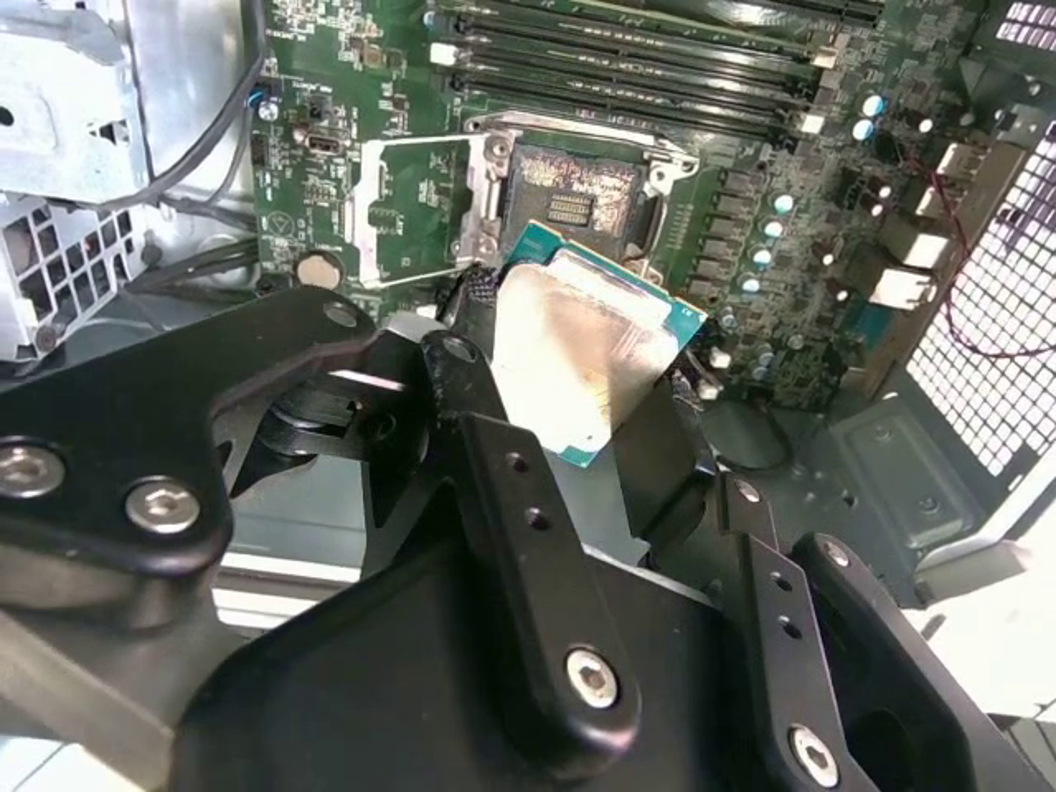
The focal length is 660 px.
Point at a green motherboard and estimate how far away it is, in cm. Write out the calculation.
Pixel: (705, 141)
Opposite edges: (258, 204), (896, 204)
Apparent size = 896 - 258 = 638 px
True size ≈ 28.9 cm
Distance = focal length * true size / apparent size = 660 * 28.9 / 638 = 29.9 cm
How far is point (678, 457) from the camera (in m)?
0.13
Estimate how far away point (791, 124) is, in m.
0.27
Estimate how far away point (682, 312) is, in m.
0.14
